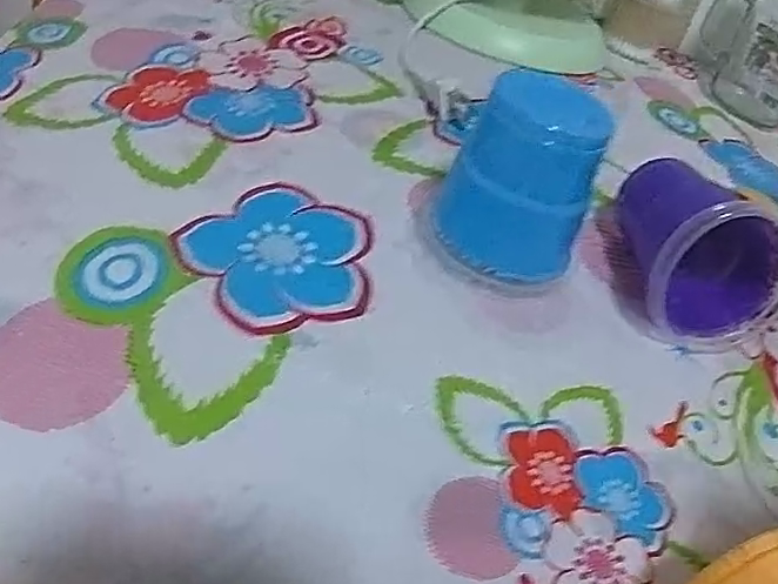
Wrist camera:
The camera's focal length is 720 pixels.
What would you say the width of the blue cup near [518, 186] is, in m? 0.058 m
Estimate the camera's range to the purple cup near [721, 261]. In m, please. 0.335 m
